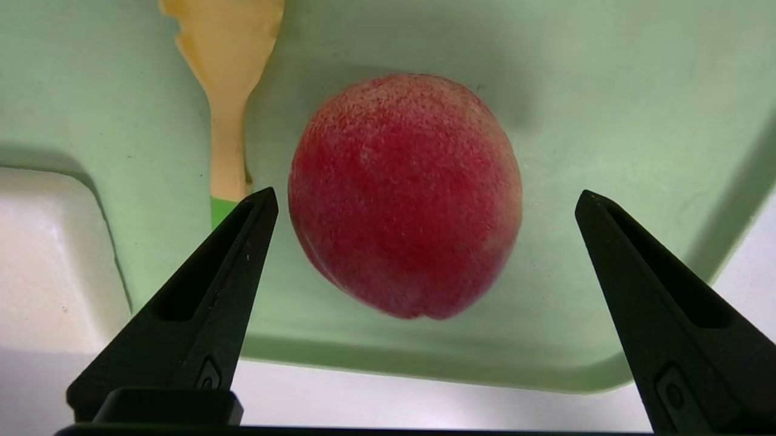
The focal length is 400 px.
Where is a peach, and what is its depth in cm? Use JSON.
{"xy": [405, 186], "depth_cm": 9.3}
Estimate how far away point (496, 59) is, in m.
0.145
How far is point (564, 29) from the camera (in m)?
0.140
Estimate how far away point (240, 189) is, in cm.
15.9
